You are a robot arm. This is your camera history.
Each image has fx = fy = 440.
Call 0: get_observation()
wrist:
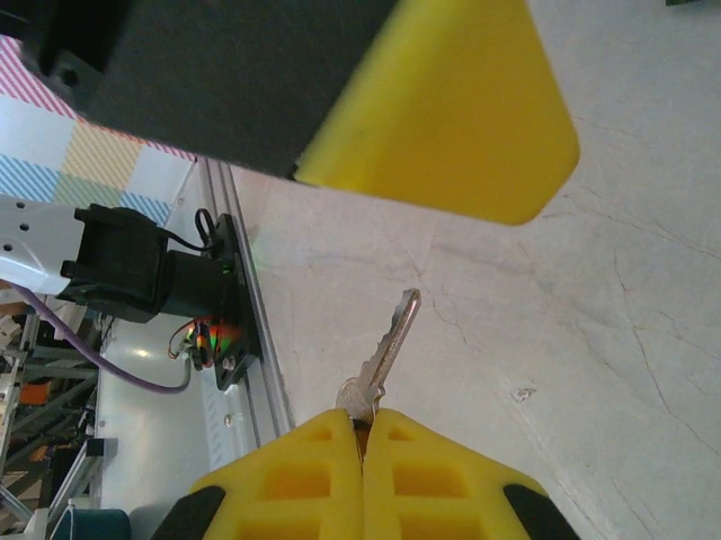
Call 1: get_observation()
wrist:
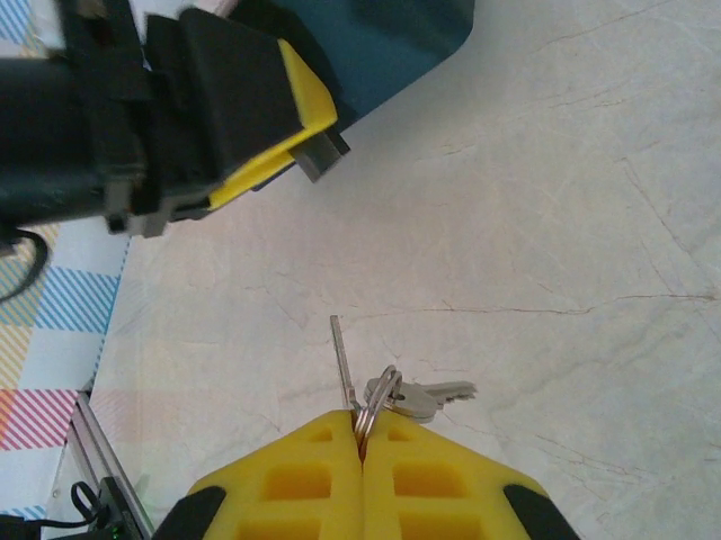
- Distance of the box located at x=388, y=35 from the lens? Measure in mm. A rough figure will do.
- 191 millimetres
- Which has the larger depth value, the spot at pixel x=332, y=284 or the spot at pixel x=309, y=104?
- the spot at pixel x=332, y=284
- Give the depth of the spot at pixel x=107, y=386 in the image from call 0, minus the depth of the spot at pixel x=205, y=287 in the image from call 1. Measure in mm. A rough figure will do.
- 413 millimetres
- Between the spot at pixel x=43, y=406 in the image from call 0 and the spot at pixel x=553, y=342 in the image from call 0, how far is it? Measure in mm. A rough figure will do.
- 3735 millimetres
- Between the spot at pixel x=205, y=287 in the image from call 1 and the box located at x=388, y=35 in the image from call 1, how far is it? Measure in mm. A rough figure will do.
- 285 millimetres
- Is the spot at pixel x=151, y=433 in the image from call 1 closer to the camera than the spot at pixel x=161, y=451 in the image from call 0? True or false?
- true
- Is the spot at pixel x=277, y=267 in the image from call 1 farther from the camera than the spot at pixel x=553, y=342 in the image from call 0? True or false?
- true
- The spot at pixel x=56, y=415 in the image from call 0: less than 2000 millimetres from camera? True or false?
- false
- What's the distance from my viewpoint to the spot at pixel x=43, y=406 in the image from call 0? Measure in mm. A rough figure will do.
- 3032 millimetres
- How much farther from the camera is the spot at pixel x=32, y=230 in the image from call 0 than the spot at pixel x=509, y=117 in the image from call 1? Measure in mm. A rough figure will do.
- 124 millimetres
